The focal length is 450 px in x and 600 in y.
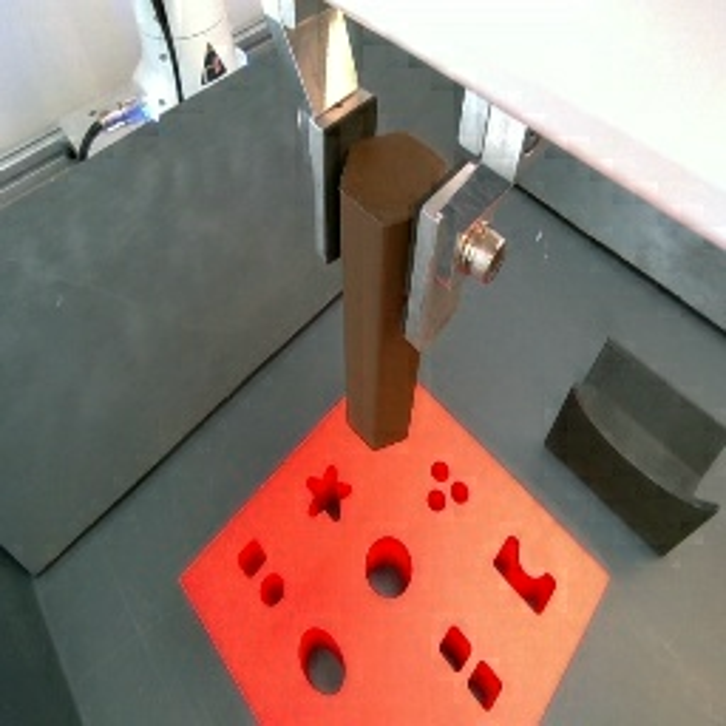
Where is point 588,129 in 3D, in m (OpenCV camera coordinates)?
(0.035, -0.027, 0.066)

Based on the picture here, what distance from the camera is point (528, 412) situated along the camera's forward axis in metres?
0.447

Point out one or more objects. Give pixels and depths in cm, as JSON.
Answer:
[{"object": "red block", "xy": [426, 568], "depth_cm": 33.1}]

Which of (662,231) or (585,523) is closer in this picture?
(585,523)

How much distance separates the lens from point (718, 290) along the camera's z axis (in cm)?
47.1

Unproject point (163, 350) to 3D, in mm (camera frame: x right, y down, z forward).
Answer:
(-183, -11, 423)

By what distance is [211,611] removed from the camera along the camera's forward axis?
0.320 meters

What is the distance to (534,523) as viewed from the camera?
1.130 feet

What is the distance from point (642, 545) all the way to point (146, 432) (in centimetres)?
45.5

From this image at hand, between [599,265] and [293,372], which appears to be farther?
[599,265]

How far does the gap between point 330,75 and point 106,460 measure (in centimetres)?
37.4

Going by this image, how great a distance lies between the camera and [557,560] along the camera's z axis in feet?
1.087

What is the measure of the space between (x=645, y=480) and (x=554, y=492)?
7.5 centimetres

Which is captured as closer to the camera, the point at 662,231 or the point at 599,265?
the point at 662,231

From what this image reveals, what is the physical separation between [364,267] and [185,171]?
35.2cm

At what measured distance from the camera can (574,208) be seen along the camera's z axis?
22.13 inches

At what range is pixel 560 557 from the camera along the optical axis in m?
0.332

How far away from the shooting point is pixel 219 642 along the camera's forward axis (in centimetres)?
31.0
